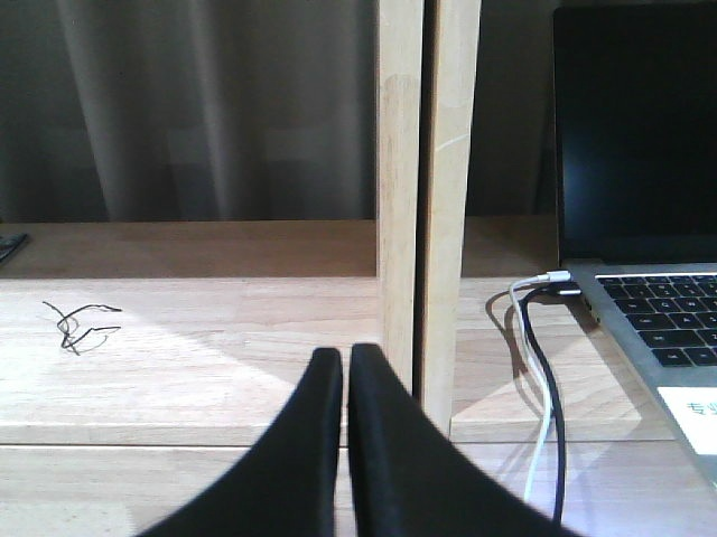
Of point (x=491, y=421) and point (x=103, y=49), which one is farther from the camera?
Answer: It's point (x=103, y=49).
Of point (x=446, y=335) and point (x=187, y=242), which one is farther from the camera?
Answer: It's point (x=187, y=242).
Of point (x=613, y=508) and point (x=646, y=69), which one is farther from the camera?
Answer: It's point (x=646, y=69).
Estimate the camera's range to point (x=514, y=267).
Answer: I'd estimate 49.3cm.
What is the distance between point (x=613, y=508) and point (x=646, y=69), measured point to point?
Answer: Around 34.5cm.
How far is point (x=514, y=267) from point (x=103, y=49)?
Answer: Roughly 47.6cm in a straight line.
